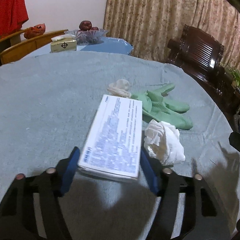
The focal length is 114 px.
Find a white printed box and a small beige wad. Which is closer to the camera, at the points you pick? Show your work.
White printed box: at (116, 137), depth ≈ 11.0 cm
Small beige wad: at (120, 87), depth ≈ 17.4 cm
Compare the depths: 11.0 < 17.4
Answer: white printed box
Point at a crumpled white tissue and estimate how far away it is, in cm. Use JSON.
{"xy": [163, 142], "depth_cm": 10.7}
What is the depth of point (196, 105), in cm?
22.2
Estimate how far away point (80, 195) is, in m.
0.10
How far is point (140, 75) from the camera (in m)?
0.28
